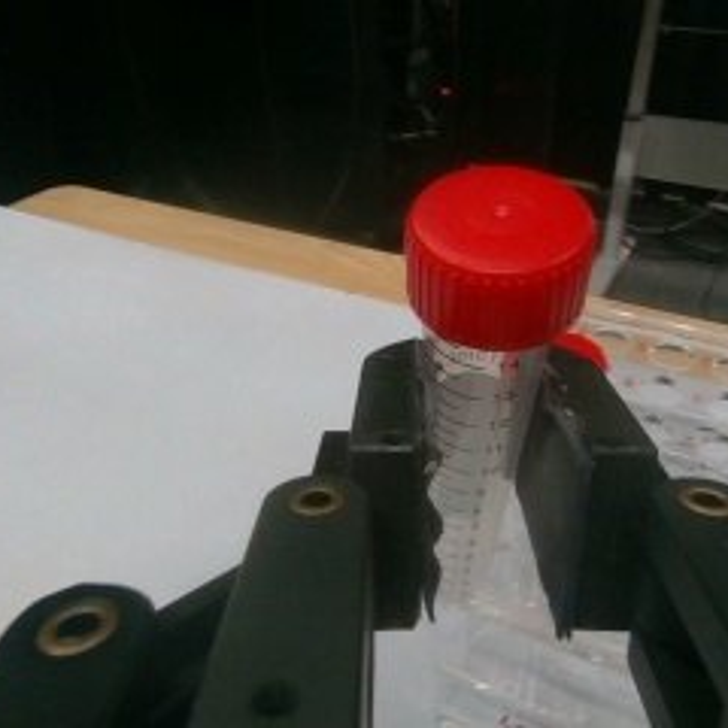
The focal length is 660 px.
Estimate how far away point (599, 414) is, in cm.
7.8
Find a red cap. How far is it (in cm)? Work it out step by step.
Location: (502, 232)
Edge pixels: (407, 259), (589, 259)
Size in the image = 589 - 407 = 182 px
Physical size ≈ 1.7 cm
Distance from the camera = focal length × physical size / size in the image = 660 × 1.7 / 182 = 6.2 cm
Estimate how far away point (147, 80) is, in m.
1.473
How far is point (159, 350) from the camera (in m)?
0.388
